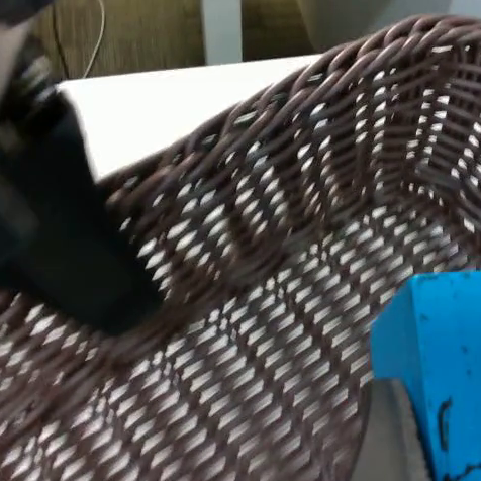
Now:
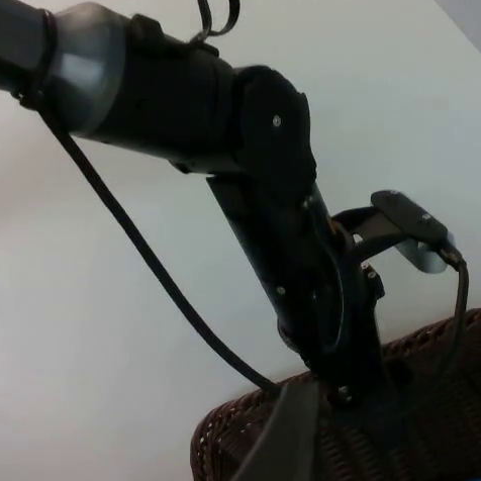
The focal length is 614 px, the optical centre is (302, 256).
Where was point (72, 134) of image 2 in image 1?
moved
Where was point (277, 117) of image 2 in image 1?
moved
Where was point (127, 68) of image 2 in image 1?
moved
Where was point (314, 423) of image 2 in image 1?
on the gripper
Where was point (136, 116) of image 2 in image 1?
moved
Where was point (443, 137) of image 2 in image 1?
out of view
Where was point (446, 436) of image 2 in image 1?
out of view
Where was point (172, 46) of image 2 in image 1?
moved
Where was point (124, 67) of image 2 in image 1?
moved
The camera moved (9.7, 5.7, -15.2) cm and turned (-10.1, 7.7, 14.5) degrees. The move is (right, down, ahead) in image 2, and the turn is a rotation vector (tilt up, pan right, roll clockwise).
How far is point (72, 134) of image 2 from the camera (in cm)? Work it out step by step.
Same point in image 1: it moved, so can't triangulate
Depth by eye ≈ 27.6 cm
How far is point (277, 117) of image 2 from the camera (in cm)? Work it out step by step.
Same point in image 1: it moved, so can't triangulate
Depth by eye ≈ 31.1 cm
